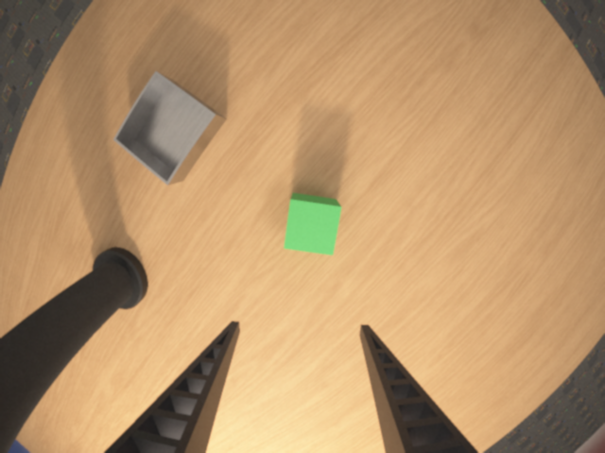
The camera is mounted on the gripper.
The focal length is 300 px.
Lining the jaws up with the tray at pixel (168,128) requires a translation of 162 mm to the left and 110 mm up.
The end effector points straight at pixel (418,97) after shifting 137 mm to the right and 147 mm up.
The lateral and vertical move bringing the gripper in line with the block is 10 mm to the right and 4 mm up.
